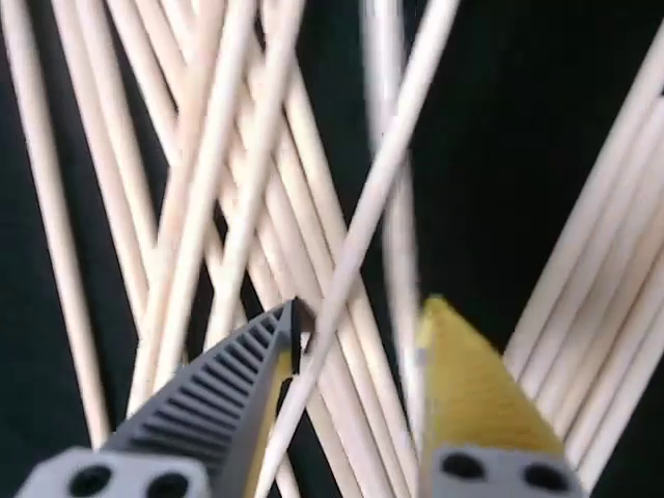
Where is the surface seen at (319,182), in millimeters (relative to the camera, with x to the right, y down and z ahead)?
(0, -14, 112)

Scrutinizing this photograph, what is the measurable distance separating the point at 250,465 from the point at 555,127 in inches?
3.78

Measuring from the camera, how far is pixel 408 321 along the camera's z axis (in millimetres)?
123

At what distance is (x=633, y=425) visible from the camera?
0.13m

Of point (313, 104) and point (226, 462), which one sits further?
point (313, 104)

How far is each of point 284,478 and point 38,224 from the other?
0.319 feet

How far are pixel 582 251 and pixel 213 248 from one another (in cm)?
8.9

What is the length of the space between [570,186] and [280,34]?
0.07 meters

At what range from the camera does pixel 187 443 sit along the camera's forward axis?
0.08 meters

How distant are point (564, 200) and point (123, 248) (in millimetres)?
107

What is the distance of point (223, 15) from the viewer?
104 millimetres

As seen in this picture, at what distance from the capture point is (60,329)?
0.13m

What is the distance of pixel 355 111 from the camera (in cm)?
10.8

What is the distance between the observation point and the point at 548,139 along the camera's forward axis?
0.11 metres

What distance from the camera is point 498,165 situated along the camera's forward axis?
11.0 cm

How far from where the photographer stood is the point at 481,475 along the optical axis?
7.3 centimetres

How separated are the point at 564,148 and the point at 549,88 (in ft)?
0.05

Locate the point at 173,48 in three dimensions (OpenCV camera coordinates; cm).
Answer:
(-3.3, -4.3, 10.6)

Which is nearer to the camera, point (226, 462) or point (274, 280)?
point (226, 462)

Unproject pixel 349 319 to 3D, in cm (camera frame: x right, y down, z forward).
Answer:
(0.7, 1.9, 11.8)

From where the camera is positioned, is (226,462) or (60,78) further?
(60,78)
